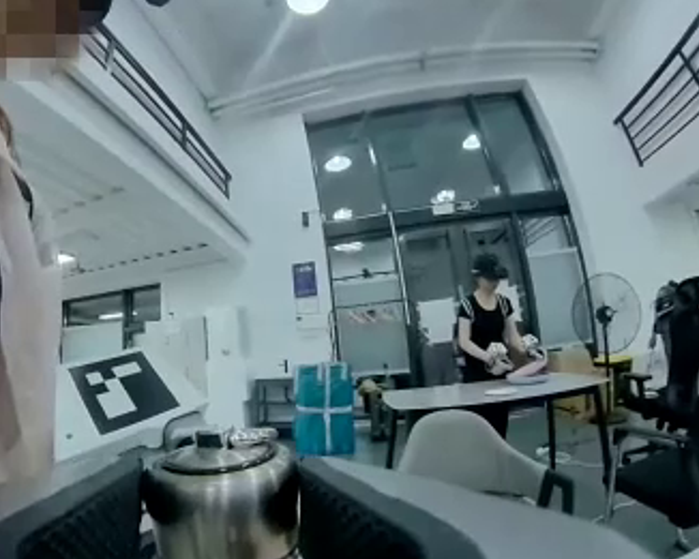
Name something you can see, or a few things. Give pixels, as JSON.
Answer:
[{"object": "steel lid", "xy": [221, 495]}]

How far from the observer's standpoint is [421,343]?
4186 millimetres

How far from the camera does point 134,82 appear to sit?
7.163ft

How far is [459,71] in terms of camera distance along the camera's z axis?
4691mm

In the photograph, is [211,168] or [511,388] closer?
[511,388]

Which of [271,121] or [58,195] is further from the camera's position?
[271,121]

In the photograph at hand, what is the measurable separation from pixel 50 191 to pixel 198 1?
10.184ft

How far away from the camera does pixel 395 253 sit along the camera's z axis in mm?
4424

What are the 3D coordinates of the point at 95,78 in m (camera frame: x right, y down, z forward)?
(-1.346, -1.246, 1.322)

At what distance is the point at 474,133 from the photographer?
16.021ft

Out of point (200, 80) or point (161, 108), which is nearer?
point (161, 108)

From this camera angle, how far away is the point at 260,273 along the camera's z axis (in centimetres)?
415.0

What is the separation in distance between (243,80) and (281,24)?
105.7 centimetres

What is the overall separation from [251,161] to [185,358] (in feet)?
9.735

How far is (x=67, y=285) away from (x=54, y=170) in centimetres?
355.6

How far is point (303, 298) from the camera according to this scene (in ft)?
13.398

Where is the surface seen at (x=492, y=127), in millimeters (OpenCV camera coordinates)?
(2250, -2241, 4907)

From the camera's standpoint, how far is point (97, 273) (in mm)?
4152
